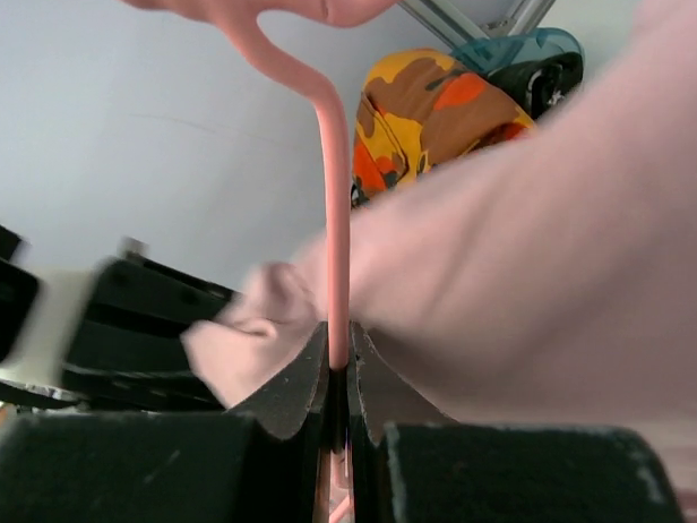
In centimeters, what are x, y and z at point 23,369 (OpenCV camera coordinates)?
(-13.7, 4.5, 18.4)

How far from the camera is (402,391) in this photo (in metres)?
0.087

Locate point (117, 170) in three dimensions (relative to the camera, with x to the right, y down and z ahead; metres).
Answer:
(-0.324, -0.127, 0.620)

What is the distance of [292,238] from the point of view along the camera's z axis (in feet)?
2.577

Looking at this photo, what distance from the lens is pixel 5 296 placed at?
0.609ft

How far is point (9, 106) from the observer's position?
53.5 cm

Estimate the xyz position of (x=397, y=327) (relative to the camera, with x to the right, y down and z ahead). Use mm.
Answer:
(16, 21, 142)

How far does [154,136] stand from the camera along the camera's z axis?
1.993ft

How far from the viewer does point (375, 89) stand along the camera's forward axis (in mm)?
544

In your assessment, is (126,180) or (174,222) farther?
(174,222)

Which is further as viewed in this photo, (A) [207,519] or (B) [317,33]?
(B) [317,33]

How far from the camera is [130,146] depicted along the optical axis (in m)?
0.605

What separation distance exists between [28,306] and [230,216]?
0.538 m

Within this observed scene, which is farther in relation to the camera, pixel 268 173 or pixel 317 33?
pixel 268 173

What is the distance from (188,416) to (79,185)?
0.694 metres

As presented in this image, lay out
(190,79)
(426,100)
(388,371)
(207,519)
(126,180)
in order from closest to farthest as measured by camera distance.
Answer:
(207,519) → (388,371) → (426,100) → (190,79) → (126,180)

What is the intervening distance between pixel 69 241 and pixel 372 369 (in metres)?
0.702

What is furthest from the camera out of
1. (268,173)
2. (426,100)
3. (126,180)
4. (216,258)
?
(216,258)

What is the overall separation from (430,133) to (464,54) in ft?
0.830

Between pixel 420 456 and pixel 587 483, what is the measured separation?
0.012 metres

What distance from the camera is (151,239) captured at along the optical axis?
0.698 metres

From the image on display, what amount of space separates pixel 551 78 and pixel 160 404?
410 millimetres

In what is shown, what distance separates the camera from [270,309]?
0.169 m
